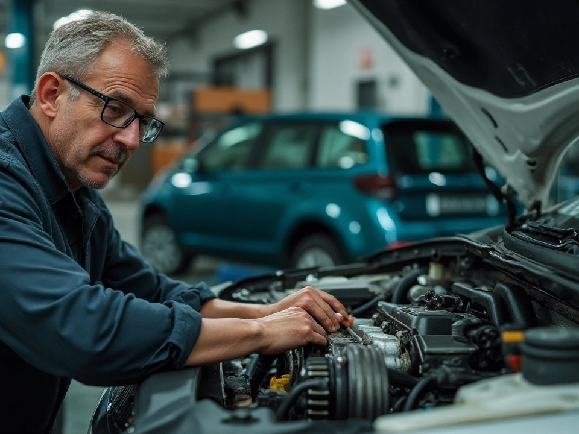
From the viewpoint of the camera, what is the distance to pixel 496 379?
1.18m

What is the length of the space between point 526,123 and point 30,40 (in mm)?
8894

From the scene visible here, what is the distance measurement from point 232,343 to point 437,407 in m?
0.46

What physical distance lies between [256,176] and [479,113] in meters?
3.43

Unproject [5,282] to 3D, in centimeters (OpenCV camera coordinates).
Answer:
(-56, 13, 132)

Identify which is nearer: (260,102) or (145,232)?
(145,232)

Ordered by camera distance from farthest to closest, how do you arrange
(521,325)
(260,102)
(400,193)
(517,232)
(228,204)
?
1. (260,102)
2. (228,204)
3. (400,193)
4. (517,232)
5. (521,325)

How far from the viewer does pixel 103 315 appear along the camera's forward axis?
4.32 ft

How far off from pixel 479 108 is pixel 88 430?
1583 mm

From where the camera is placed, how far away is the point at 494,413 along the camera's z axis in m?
1.05

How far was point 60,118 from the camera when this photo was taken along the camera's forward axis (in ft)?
5.55

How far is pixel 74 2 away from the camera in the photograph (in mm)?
17328

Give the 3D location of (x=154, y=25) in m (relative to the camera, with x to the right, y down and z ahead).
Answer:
(-4.22, -5.96, 20.74)

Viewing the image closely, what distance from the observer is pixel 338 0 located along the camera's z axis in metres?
12.6

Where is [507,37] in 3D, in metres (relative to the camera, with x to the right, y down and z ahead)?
(0.60, -0.49, 1.84)

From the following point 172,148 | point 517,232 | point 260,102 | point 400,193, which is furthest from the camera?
point 172,148

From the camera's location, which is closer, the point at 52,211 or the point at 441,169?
the point at 52,211

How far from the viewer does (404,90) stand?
36.6 ft

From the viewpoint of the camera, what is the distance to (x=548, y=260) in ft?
5.26

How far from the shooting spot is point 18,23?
956 cm

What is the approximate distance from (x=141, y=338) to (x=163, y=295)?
0.80m

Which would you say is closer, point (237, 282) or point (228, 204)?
point (237, 282)

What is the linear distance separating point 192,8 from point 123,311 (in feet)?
60.2
